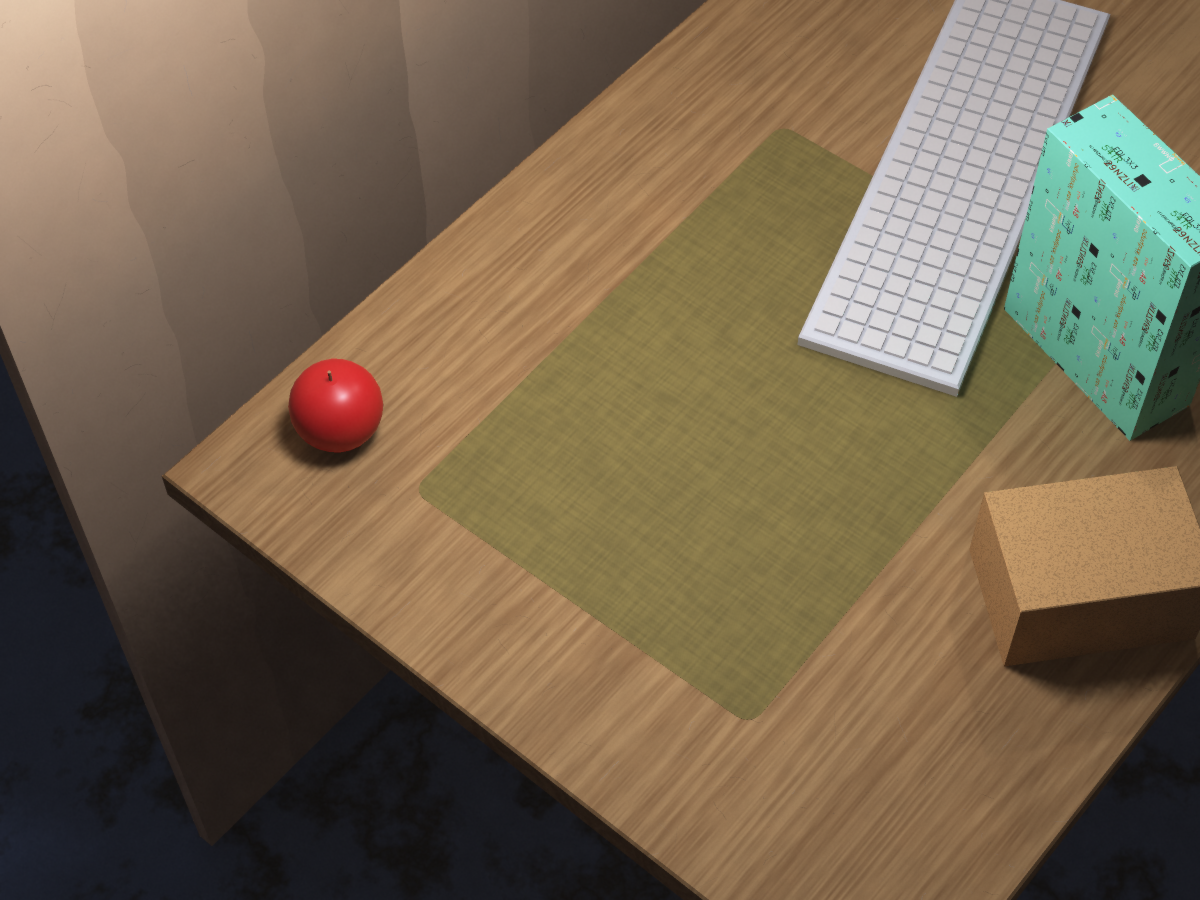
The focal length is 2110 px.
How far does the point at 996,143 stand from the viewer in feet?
5.723

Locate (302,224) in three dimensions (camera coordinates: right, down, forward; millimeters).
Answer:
(-257, -195, 1822)

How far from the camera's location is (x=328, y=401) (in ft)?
5.075

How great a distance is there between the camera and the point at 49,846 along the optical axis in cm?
237.7

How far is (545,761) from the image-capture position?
145.1cm

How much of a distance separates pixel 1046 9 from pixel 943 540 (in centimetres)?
54.6

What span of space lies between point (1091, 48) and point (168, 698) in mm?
1079

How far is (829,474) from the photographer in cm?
158.0

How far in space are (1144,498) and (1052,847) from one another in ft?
0.825

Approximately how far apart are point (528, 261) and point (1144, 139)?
1.624ft

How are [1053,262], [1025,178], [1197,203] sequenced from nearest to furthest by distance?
[1197,203] < [1053,262] < [1025,178]

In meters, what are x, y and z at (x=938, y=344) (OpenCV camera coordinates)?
(0.262, -0.082, 1.629)

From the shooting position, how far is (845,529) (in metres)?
1.552

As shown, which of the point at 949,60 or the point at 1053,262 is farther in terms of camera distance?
the point at 949,60

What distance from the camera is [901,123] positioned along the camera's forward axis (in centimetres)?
175.8

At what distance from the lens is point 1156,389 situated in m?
1.547

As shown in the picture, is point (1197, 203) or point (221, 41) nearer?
point (1197, 203)
